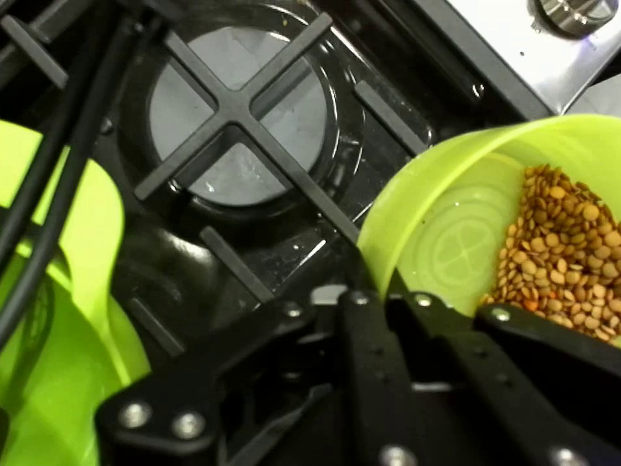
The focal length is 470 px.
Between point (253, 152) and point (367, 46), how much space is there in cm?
11.5

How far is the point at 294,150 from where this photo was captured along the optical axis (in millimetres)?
295

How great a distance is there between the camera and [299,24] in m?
0.329

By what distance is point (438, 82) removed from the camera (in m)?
0.306

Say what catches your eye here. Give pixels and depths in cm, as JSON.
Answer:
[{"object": "burner grate", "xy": [235, 110], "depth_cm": 26.4}]

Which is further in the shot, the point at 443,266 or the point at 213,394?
the point at 443,266

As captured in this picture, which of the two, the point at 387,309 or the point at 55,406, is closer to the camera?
the point at 387,309

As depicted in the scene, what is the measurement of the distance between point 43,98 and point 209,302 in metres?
0.187

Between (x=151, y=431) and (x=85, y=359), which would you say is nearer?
(x=151, y=431)

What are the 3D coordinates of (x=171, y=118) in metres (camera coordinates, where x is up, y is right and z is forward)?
(0.071, -0.087, 0.291)

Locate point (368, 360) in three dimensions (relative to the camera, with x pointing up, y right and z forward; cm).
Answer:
(-2.5, 1.1, 9.6)

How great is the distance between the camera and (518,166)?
7.90 inches

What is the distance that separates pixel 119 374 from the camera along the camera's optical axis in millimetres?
170

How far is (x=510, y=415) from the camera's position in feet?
0.263

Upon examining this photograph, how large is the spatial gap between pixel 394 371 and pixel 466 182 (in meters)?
0.124

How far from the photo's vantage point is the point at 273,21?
0.327 metres

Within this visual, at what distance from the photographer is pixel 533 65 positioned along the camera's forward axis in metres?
0.300

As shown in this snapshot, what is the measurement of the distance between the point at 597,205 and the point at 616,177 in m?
0.015
